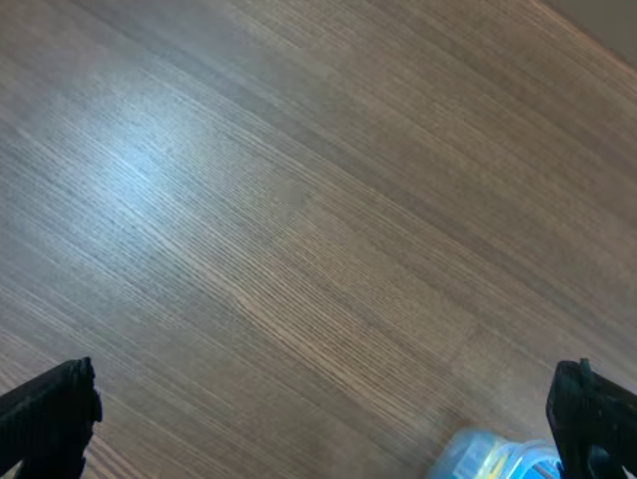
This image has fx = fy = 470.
1. How far forward of the tool tip is the bottle, along the tool axis? Roughly is fine.
Around 158 mm
2. To aim at the bottle, where should the TCP go, across and up or down? Roughly is fine.
Right by 111 mm, then down by 230 mm
